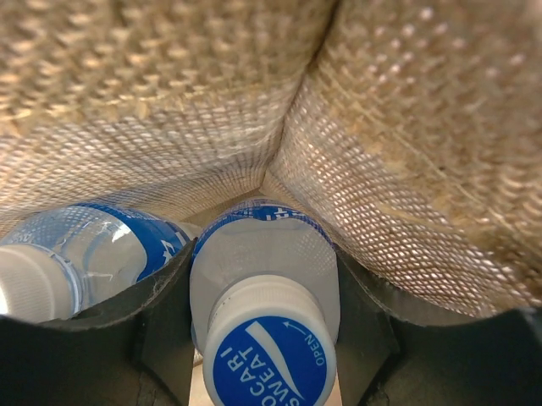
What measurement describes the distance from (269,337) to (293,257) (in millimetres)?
31

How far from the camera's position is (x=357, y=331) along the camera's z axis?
3.55 inches

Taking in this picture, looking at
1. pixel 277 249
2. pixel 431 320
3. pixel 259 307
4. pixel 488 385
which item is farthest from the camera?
pixel 277 249

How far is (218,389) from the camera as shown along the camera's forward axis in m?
0.086

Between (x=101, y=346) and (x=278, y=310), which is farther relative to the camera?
(x=278, y=310)

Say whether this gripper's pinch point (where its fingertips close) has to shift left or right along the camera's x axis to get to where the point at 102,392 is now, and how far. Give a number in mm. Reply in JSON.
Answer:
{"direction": "left", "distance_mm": 28}

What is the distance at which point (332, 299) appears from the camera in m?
0.111

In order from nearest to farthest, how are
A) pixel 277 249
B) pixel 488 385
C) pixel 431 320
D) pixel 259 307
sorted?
pixel 488 385 → pixel 431 320 → pixel 259 307 → pixel 277 249

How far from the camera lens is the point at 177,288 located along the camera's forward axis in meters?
0.098

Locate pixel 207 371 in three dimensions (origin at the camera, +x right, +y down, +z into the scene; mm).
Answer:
(-16, 44, 85)

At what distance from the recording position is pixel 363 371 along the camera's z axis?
8.5 centimetres

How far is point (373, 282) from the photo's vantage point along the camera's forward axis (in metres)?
0.097

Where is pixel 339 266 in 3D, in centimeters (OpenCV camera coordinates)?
(2.4, 2.2, 11.5)

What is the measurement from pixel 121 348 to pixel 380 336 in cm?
5.3

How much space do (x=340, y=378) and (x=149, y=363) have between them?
7.0 cm

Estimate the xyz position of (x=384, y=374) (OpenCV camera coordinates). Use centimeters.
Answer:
(2.5, 3.7, 7.0)

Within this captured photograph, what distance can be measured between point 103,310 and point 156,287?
0.060ft

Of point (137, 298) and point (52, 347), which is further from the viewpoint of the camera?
point (137, 298)

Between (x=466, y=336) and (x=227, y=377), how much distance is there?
63 mm

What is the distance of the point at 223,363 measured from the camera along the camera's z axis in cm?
8.5

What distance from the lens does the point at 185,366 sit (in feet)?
0.343

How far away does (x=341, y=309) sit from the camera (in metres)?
0.109

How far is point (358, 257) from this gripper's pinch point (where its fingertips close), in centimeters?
4.4

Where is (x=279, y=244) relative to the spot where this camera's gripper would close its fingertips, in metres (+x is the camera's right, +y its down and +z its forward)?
(0.005, -0.007, -0.037)

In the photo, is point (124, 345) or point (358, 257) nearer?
point (124, 345)
